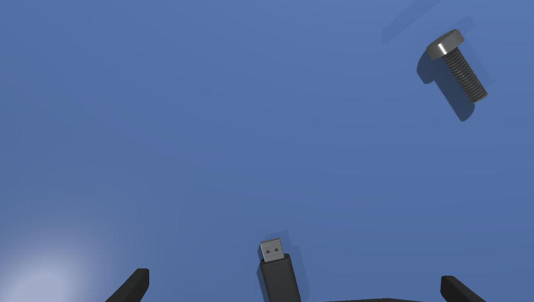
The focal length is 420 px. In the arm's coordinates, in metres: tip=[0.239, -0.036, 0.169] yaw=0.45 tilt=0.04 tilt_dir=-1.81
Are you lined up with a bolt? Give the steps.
Bolt: pixel (457, 63)
Going straight down, the gripper lands at: (286, 183)
Offset right in the picture ≈ 0.090 m
Offset up in the picture ≈ 0.073 m
Picture right, in the arm's axes = (cos(yaw), sin(yaw)) = (cos(0.45), sin(0.45)) = (0.900, 0.435)
Picture up, in the arm's axes = (-sin(yaw), cos(yaw)) = (-0.435, 0.900)
Move = offset right × picture right + offset up × picture up = 0.090 × (0.900, 0.435) + 0.073 × (-0.435, 0.900) = (0.049, 0.105) m
New position = tip + move = (0.239, -0.036) + (0.049, 0.105) = (0.288, 0.069) m
Distance to move = √(0.049² + 0.105²) = 0.116 m
Lined up (within 0.02 m)? 0.116 ≥ 0.02, so no
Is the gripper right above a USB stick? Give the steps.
USB stick: pixel (278, 273)
Going straight down, the gripper lands at: (286, 183)
Offset right in the picture ≈ -0.003 m
Offset up in the picture ≈ -0.053 m
Picture right, in the arm's axes = (cos(yaw), sin(yaw)) = (cos(0.45), sin(0.45)) = (0.900, 0.435)
Picture up, in the arm's axes = (-sin(yaw), cos(yaw)) = (-0.435, 0.900)
Move = offset right × picture right + offset up × picture up = -0.003 × (0.900, 0.435) + (-0.053) × (-0.435, 0.900) = (0.020, -0.049) m
New position = tip + move = (0.239, -0.036) + (0.020, -0.049) = (0.259, -0.085) m
Distance to move = √(0.020² + (-0.049)²) = 0.053 m
Lined up (within 0.02 m)? 0.053 ≥ 0.02, so no
